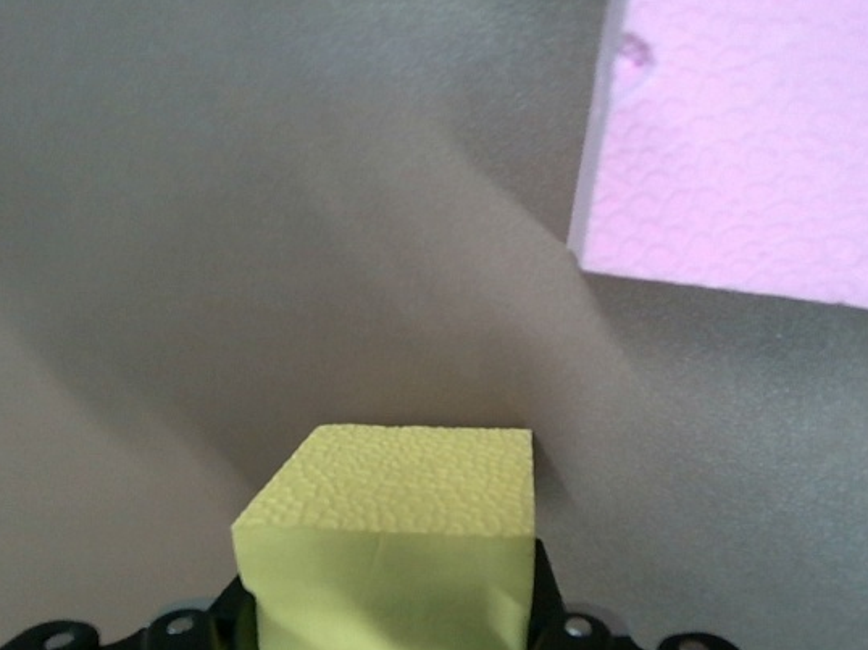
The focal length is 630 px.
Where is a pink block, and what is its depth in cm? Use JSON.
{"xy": [772, 150], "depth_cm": 9.4}
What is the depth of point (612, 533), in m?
0.17
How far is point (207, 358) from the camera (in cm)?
18.5
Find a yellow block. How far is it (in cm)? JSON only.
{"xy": [384, 547], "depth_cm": 11.9}
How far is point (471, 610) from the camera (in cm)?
12.1
